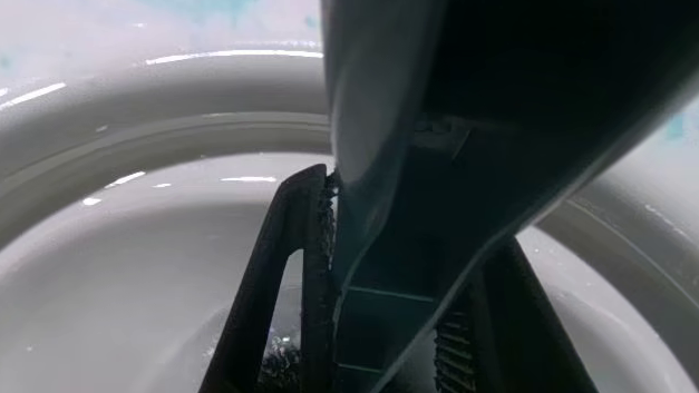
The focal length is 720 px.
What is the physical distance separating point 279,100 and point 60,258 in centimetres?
8.9

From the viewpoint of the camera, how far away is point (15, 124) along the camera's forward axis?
15.4 cm

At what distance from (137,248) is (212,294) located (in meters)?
0.04

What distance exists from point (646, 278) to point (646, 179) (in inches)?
1.42

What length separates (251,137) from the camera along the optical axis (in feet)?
0.58

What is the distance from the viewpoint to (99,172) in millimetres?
180

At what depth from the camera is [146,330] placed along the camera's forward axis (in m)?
0.24

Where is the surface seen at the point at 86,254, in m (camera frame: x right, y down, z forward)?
(-0.078, 0.017, 0.204)

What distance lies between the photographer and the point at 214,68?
151mm

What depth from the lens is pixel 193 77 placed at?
152mm

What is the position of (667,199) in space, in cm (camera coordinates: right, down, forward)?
(6.3, 0.1, 14.6)

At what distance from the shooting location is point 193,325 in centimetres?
25.1

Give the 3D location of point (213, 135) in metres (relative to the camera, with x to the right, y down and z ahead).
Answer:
(-0.034, -0.015, 0.175)

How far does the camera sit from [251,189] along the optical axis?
19.6cm

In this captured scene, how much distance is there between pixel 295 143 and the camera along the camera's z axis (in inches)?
7.15

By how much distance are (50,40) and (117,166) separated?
39mm

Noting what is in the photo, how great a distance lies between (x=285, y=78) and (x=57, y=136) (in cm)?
5.6
